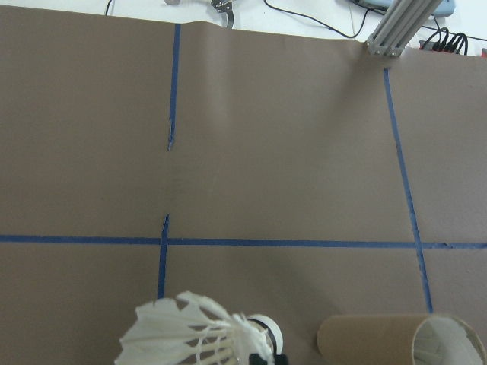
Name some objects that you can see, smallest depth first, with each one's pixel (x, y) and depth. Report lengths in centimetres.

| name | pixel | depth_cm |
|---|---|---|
| brown cardboard tube | [342, 340] | 42.1 |
| black cable | [462, 36] | 78.5 |

